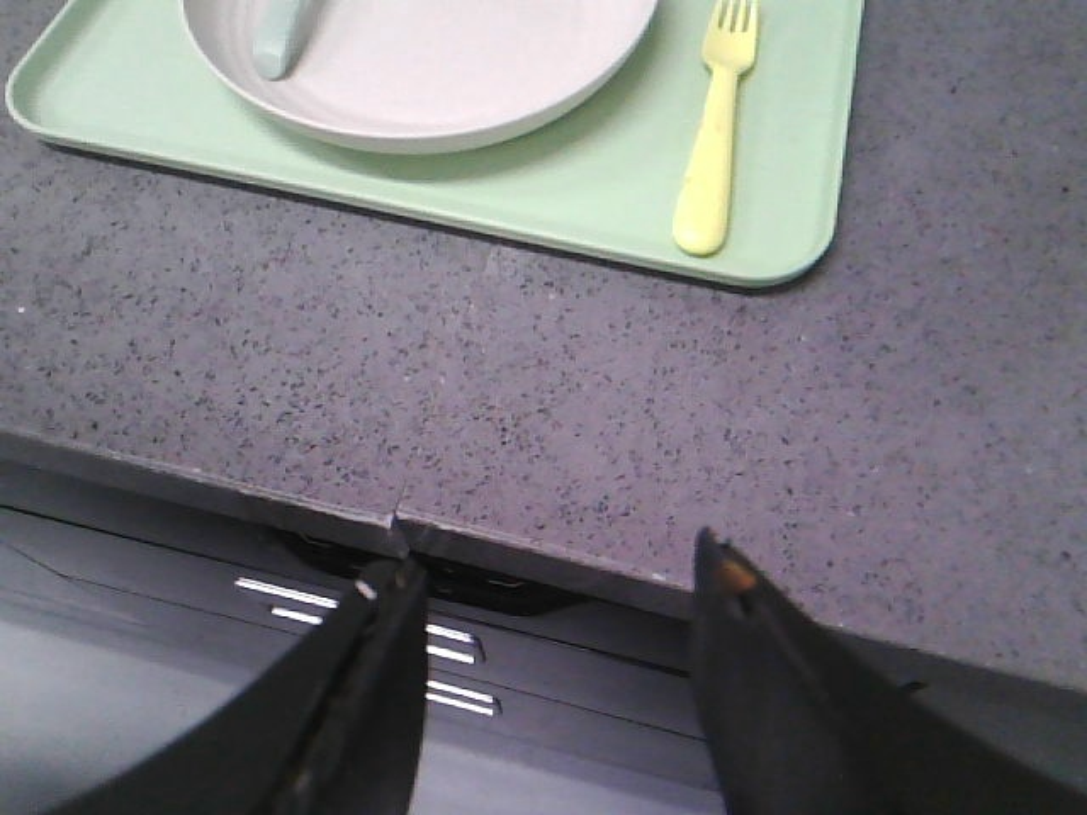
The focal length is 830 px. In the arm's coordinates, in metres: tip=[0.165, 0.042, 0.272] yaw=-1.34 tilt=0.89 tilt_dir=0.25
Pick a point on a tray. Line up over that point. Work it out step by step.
Tray: at (114, 80)
Spot straight below the gripper: (573, 763)
Gap right in the image: about -0.208 m
Gap up in the image: about 0.299 m
Image right, in the arm's axes = (cos(yaw), sin(yaw)) = (cos(-1.34), sin(-1.34)) = (0.229, -0.973)
Image up, in the arm's axes = (-sin(yaw), cos(yaw)) = (0.973, 0.229)
Move = gap right * image right + gap up * image up = -0.208 * (0.229, -0.973) + 0.299 * (0.973, 0.229) = (0.243, 0.271) m
New position = tip + move = (0.165, 0.042) + (0.243, 0.271) = (0.408, 0.313) m
Length of the move = sqrt(0.243^2 + 0.271^2) = 0.364 m
Lined up before moving (within 0.02 m)? 0.364 >= 0.02, so no
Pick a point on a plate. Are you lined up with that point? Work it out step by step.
Plate: at (394, 75)
Spot straight below the gripper: (573, 763)
Gap right in the image: about -0.076 m
Gap up in the image: about 0.299 m
Image right, in the arm's axes = (cos(yaw), sin(yaw)) = (cos(-1.34), sin(-1.34)) = (0.229, -0.973)
Image up, in the arm's axes = (-sin(yaw), cos(yaw)) = (0.973, 0.229)
Move = gap right * image right + gap up * image up = -0.076 * (0.229, -0.973) + 0.299 * (0.973, 0.229) = (0.274, 0.142) m
New position = tip + move = (0.165, 0.042) + (0.274, 0.142) = (0.439, 0.184) m
Length of the move = sqrt(0.274^2 + 0.142^2) = 0.309 m
Lined up (within 0.02 m)? 0.309 >= 0.02, so no
